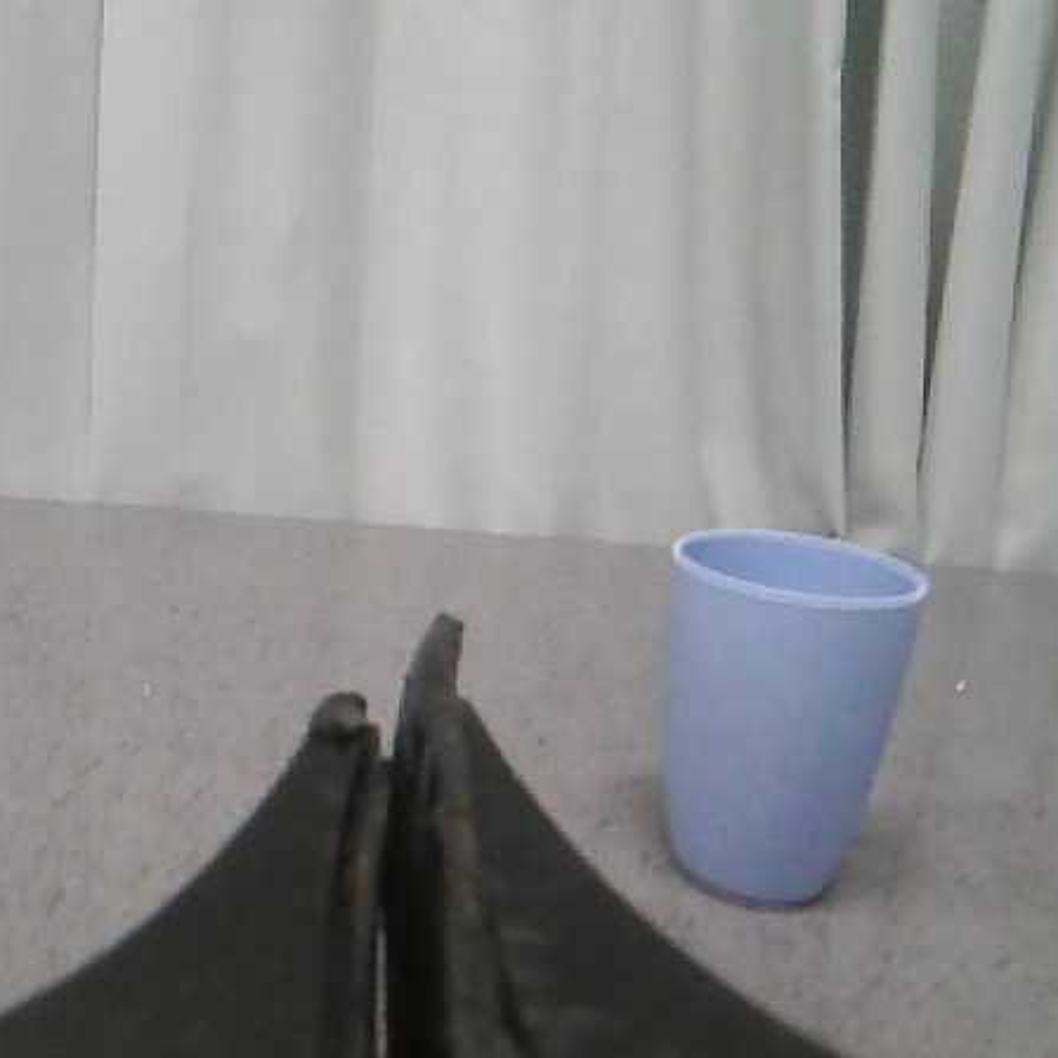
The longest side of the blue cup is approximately 12.4 centimeters.
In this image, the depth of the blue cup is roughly 34.4 centimeters.
